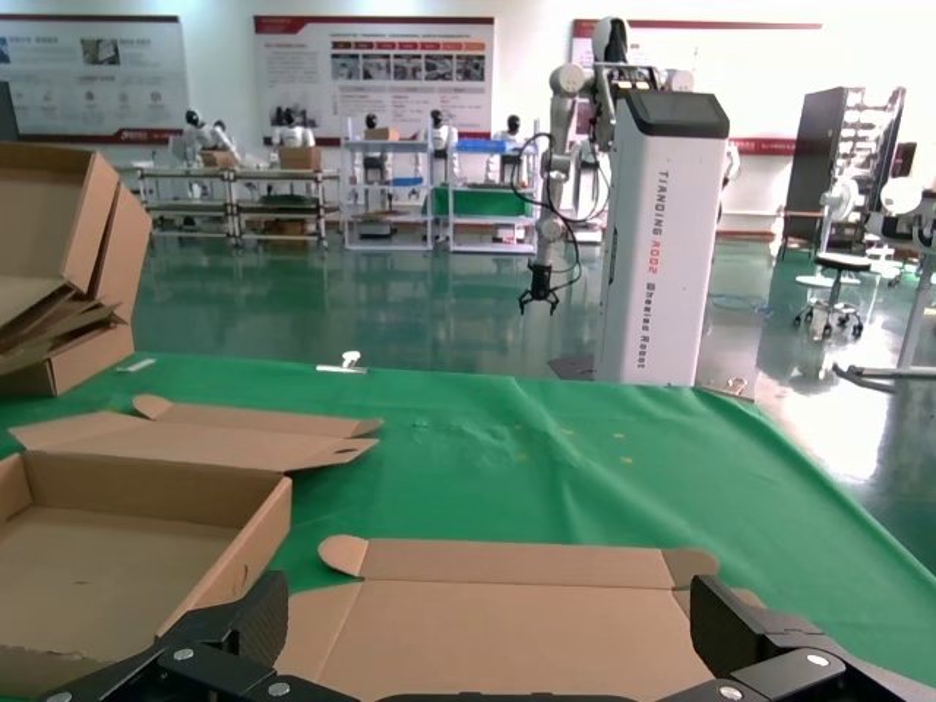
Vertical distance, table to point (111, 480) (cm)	3.2
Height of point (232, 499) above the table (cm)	2.5
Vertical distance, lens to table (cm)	29.8
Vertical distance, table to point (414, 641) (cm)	0.0
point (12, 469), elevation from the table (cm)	4.4
